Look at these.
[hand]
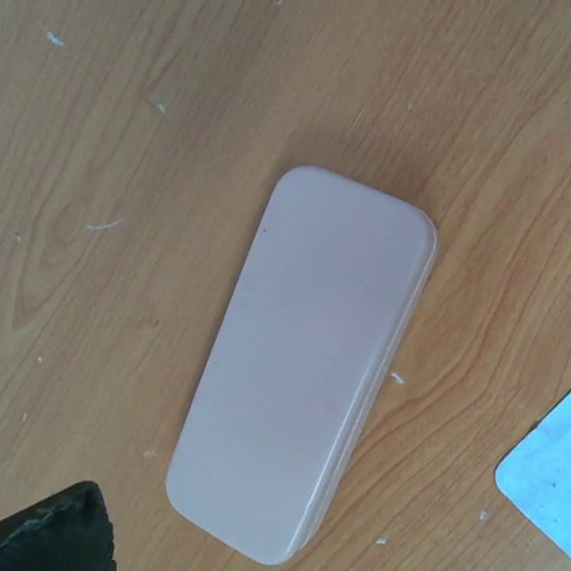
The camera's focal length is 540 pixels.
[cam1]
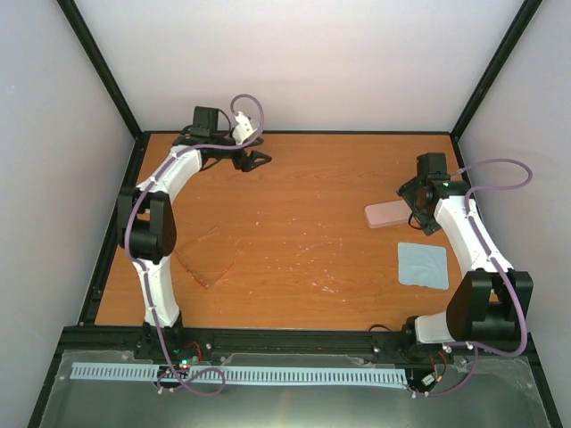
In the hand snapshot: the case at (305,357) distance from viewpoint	21.7 cm
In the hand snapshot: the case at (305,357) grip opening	7.1 cm
